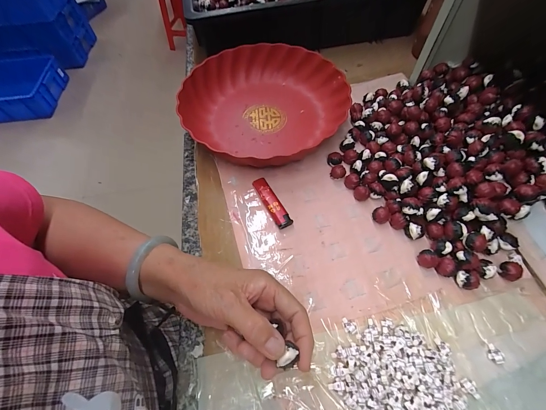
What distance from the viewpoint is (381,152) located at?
1.176 feet

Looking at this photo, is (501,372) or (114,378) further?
(501,372)

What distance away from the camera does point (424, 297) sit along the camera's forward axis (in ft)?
0.905

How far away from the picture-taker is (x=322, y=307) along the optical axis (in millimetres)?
273

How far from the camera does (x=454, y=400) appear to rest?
222 millimetres

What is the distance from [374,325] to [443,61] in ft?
1.325

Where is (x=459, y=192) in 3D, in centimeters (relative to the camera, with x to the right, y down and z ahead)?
(20.8, -1.4, 29.2)

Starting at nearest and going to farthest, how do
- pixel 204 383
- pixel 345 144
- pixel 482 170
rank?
pixel 204 383 < pixel 482 170 < pixel 345 144

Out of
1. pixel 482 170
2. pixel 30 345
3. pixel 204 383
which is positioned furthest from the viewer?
pixel 482 170

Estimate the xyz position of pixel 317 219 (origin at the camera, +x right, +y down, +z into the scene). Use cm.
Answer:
(5.6, 1.8, 32.6)

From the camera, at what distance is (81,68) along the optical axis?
2099 millimetres

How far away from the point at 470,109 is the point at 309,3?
1.057ft

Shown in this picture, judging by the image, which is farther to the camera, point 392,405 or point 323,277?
point 323,277

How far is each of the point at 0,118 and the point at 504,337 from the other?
8.550 feet

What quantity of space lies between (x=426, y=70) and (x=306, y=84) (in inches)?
7.37

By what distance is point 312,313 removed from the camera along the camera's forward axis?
0.888 feet

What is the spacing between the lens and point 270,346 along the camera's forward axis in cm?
19.7

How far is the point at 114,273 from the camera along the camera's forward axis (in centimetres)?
25.6

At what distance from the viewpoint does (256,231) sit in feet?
1.053

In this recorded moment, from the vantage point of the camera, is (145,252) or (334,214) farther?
(334,214)

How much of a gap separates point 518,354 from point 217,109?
0.483 m

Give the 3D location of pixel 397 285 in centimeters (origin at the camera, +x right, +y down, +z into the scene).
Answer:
(13.5, 8.7, 28.3)

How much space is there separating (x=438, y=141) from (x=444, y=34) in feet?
0.520
